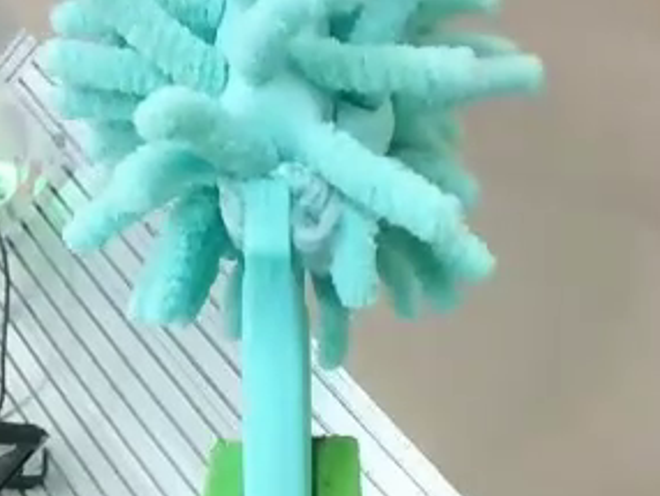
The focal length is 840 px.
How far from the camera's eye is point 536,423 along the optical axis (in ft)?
1.927

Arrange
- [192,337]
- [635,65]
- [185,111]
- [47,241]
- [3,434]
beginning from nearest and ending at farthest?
[185,111] → [635,65] → [3,434] → [192,337] → [47,241]

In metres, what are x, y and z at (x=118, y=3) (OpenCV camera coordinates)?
(-0.030, -0.036, 0.115)

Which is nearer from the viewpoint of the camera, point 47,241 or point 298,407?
point 298,407

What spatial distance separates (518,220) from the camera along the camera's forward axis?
0.627m

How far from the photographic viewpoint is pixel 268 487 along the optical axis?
0.376ft

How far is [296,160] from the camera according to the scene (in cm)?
11.5

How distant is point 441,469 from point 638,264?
20.9 cm

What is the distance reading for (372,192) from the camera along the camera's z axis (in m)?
0.110

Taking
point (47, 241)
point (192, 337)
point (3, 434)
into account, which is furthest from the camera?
point (47, 241)

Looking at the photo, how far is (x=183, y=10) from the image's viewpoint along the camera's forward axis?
0.116m

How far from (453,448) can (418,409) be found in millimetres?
40

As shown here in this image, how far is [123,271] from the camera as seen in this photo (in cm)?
91.0

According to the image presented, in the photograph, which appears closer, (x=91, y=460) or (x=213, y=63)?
(x=213, y=63)

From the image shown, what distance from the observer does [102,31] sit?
12.2 cm

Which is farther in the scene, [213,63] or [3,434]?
[3,434]

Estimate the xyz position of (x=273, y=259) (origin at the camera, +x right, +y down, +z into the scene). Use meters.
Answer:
(-0.008, 0.002, 0.118)

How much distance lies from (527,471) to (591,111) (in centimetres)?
27.7

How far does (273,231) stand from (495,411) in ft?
1.691

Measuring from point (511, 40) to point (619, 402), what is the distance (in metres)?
0.299

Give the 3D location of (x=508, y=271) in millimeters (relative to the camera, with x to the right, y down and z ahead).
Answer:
(135, 17, 620)

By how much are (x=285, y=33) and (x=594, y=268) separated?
1.740 feet

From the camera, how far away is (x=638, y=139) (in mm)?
606
